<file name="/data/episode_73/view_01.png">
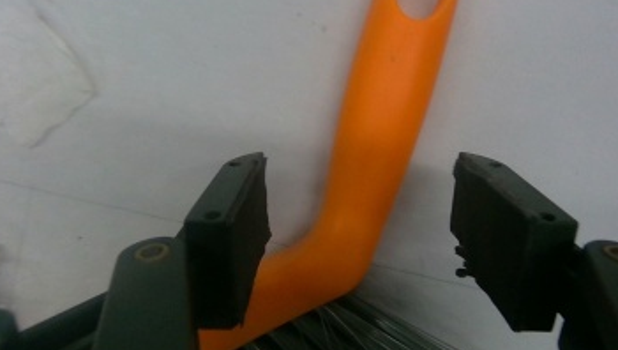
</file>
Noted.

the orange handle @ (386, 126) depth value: 0.107 m
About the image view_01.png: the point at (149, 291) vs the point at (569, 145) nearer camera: the point at (149, 291)
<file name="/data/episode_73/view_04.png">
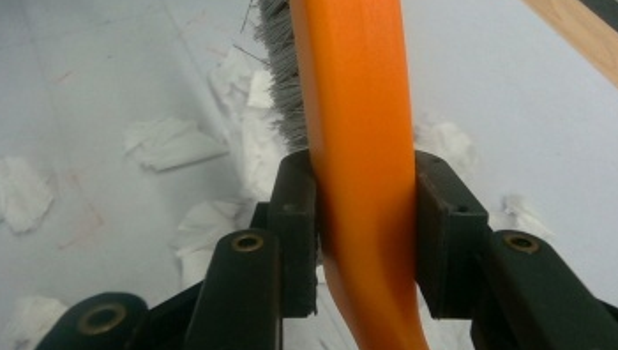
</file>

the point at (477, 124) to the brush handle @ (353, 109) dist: 0.220 m
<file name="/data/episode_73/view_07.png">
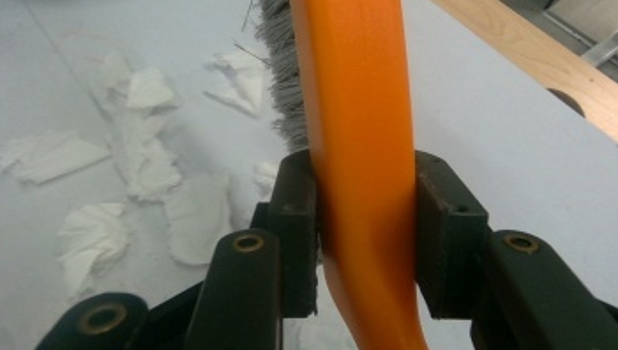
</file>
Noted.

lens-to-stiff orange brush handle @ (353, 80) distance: 0.080 m
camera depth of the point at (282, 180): 0.090 m
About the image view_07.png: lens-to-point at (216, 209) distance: 0.230 m
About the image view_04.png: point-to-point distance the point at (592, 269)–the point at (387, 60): 0.228 m
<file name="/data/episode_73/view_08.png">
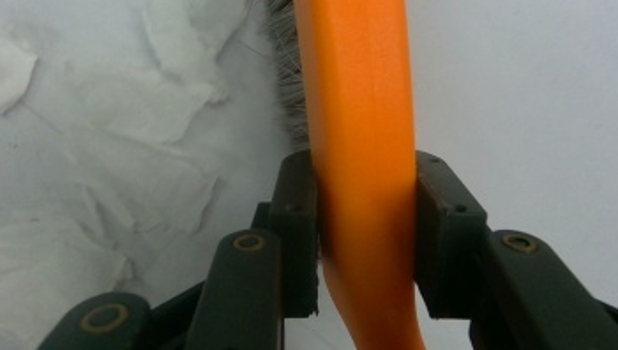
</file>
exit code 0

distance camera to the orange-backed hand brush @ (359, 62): 0.080 m
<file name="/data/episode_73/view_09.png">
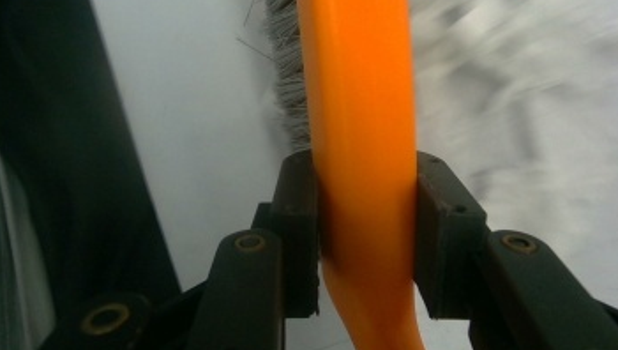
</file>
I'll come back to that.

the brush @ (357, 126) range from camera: 0.082 m
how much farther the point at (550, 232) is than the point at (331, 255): 0.077 m
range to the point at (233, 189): 0.192 m
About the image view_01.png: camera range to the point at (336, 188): 0.112 m
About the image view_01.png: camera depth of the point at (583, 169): 0.120 m
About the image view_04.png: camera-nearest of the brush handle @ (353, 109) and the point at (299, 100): the brush handle @ (353, 109)
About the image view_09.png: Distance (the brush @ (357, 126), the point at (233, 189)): 0.121 m
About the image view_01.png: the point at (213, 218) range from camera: 0.072 m
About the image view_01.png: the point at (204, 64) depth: 0.121 m
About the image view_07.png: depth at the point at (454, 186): 0.083 m
